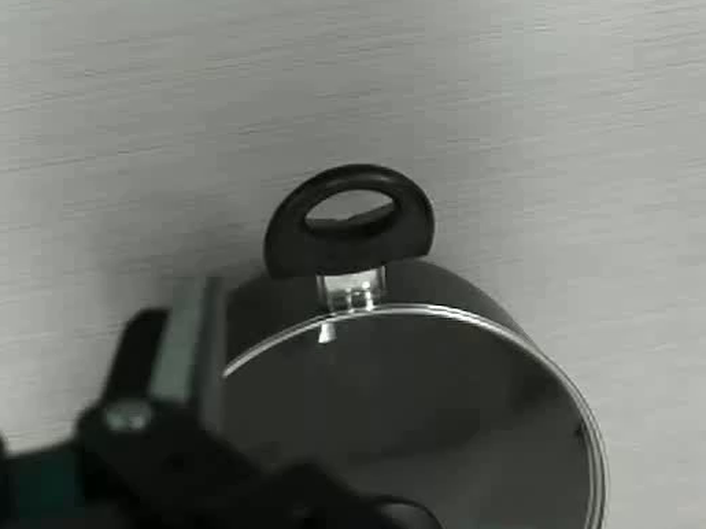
**Guess how far the lid at (407, 406) is from the lens.**
60.6 cm.

**From this vantage point, how far off is the surface at (536, 480)?**
60.8 cm.

**How far are the surface at (259, 25) and the lid at (407, 406) from each other?**
23.9 cm.

**From this vantage point, how far off is the surface at (262, 429)?**
59.9 cm.

**The surface at (310, 440) is how far from the camera?**
61.1 cm.

